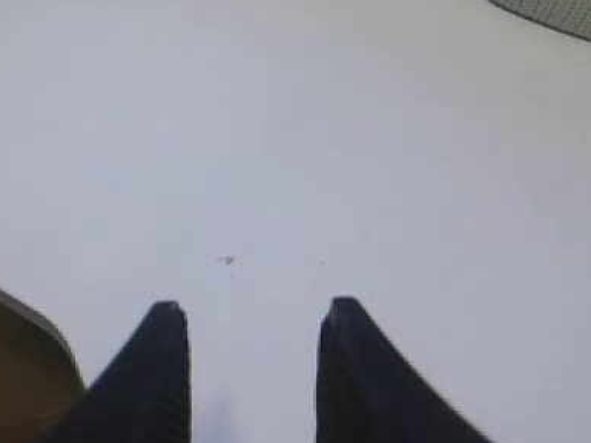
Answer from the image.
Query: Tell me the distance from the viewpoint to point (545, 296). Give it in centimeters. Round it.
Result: 40 cm, roughly.
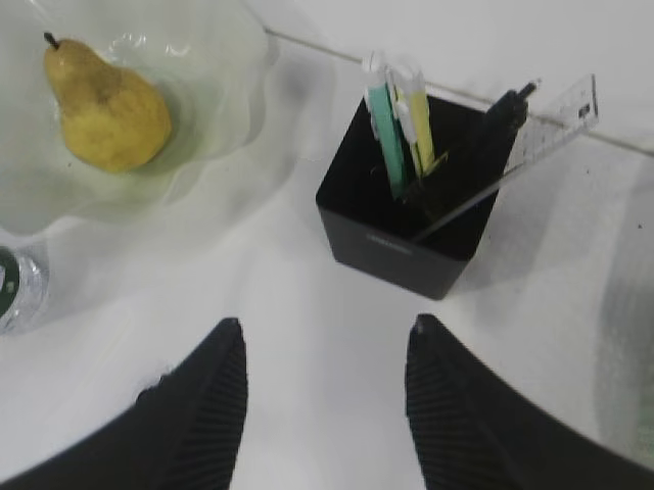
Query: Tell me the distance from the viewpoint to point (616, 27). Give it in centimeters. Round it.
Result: 35 cm, roughly.
